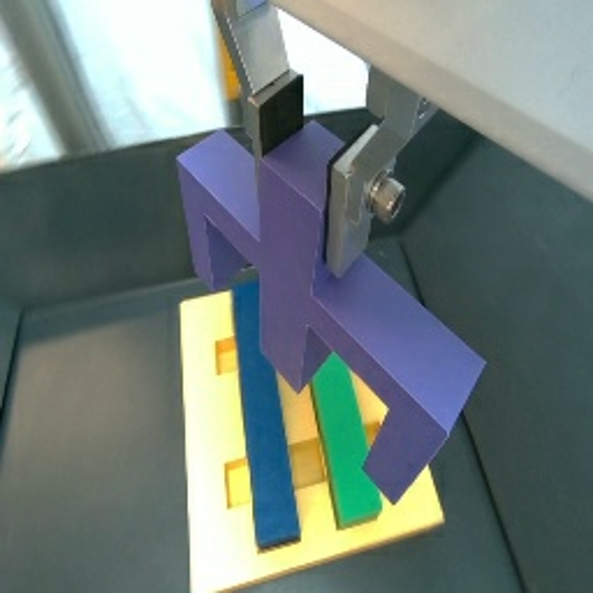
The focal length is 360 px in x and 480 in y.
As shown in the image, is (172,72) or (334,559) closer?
(334,559)

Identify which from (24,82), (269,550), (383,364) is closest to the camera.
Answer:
(383,364)

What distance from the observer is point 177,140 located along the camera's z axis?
1.341 ft

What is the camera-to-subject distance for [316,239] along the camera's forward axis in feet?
0.423

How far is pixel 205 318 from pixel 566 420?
1.231 feet

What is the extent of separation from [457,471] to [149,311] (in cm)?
40.5

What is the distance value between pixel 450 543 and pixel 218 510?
23.7 centimetres

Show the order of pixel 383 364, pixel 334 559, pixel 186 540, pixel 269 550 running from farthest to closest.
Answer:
1. pixel 186 540
2. pixel 334 559
3. pixel 269 550
4. pixel 383 364

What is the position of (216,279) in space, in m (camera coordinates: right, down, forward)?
(-0.045, -0.008, 0.222)

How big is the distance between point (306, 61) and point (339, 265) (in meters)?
0.405

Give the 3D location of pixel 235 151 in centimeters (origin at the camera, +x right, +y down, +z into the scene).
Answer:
(-2.9, -5.7, 18.9)

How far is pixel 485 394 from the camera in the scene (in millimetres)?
399

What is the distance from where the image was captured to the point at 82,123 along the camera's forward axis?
1.509 ft

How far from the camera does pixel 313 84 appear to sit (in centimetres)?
48.8

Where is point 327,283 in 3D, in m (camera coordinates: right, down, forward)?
(0.016, -0.004, 0.150)

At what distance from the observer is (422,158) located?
0.475 meters

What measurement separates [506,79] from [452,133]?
1.489 feet

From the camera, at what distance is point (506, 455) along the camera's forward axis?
37.3 centimetres

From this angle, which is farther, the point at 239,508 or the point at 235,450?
the point at 235,450

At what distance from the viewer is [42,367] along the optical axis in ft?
1.477

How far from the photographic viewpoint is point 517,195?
412mm

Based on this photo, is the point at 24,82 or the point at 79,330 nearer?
the point at 24,82
